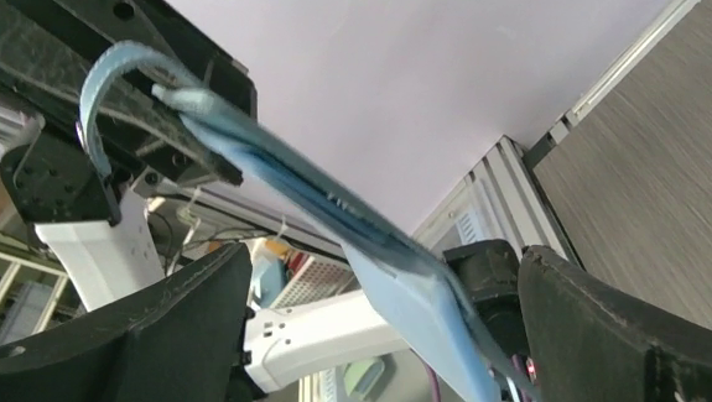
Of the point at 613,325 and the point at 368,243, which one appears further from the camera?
the point at 368,243

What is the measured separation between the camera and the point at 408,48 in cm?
65.5

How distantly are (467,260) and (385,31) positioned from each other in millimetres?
312

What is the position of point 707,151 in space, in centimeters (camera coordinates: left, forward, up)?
(-32.0, 46.2, 4.5)

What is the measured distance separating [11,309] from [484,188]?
3893mm

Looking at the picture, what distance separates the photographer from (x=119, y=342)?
83 mm

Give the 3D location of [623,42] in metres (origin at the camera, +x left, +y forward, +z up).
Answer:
(-0.346, 0.663, 0.205)

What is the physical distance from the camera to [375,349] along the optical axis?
0.475 metres

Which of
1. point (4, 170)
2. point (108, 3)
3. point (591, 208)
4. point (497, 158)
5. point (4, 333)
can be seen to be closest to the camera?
point (108, 3)

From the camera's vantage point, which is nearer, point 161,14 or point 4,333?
point 161,14

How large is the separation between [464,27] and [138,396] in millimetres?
627

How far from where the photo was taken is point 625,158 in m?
0.540

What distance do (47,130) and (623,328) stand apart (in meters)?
0.316

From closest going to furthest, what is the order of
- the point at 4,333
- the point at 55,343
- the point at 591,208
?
the point at 55,343, the point at 591,208, the point at 4,333

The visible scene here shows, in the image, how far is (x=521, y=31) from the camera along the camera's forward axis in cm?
64.8

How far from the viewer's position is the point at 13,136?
66.4cm

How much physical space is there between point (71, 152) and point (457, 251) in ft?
1.042

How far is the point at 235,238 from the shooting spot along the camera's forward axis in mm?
795

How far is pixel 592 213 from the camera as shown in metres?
0.553

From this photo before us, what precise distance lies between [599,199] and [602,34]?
9.48 inches

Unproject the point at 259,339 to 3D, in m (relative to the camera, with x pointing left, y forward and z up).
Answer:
(0.085, 0.485, -0.123)

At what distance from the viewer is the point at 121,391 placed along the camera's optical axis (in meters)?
0.083
